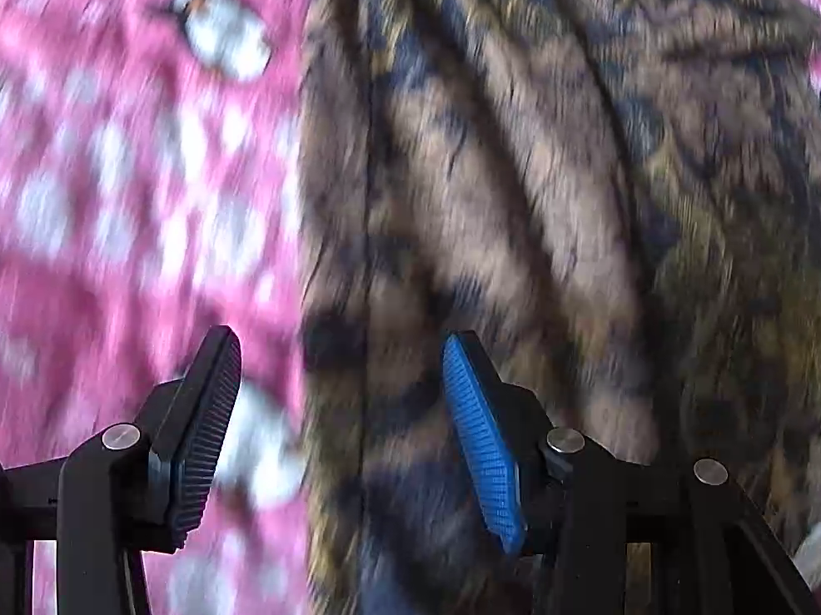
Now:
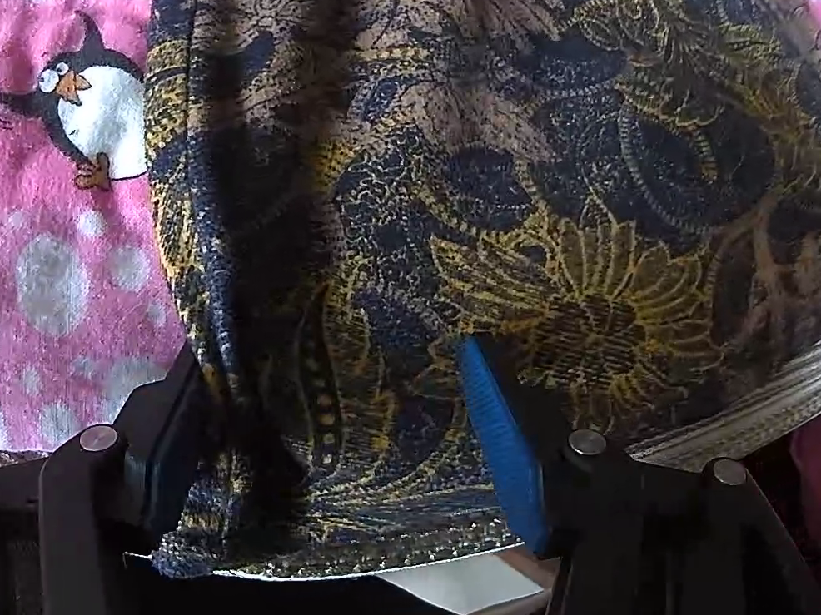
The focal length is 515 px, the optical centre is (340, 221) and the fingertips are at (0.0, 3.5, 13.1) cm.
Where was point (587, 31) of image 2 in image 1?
[664, 298]
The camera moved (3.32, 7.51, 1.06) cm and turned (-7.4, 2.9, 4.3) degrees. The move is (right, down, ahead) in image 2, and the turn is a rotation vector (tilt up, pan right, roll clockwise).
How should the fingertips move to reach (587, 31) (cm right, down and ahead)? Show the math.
Same point in image 1: (664, 298)
Lens distortion: too large to triangulate
Estimated depth ≈ 16.7 cm
Right of the camera ≈ 9.2 cm
Down from the camera ≈ -7.1 cm
From the fingertips = (right, down, depth) - fingertips = (9.2, -7.1, 16.7) - (0.0, 3.5, 13.1) = (9.2, -10.6, 3.6) cm
Would the fingertips close on that exact spot? no
